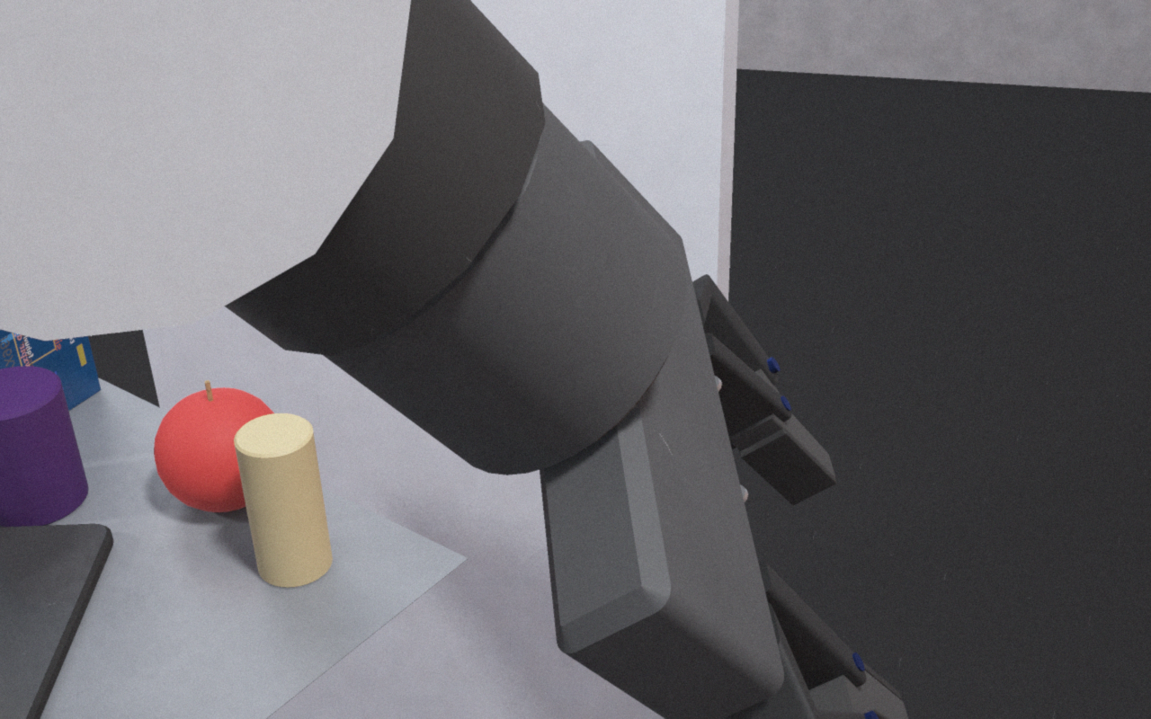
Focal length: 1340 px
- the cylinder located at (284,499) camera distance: 57.4 centimeters
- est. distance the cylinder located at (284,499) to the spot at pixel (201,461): 6.3 centimeters
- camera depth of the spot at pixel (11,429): 61.3 centimeters
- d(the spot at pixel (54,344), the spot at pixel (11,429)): 10.7 centimeters
